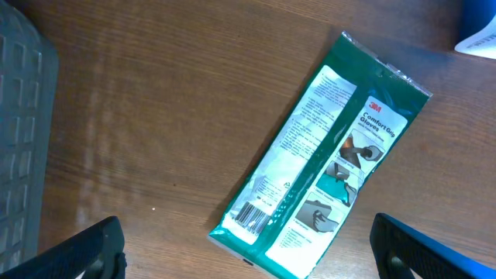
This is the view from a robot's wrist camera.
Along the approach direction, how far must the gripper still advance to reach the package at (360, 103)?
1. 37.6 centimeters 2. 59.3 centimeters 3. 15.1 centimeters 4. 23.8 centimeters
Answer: 4.
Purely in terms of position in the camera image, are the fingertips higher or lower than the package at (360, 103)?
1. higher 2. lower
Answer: 2.
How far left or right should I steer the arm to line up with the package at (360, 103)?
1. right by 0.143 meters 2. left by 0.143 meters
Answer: 1.
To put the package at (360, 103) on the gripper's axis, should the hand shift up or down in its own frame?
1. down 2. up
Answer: 1.
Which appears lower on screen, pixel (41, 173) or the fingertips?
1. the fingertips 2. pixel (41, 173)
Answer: 1.
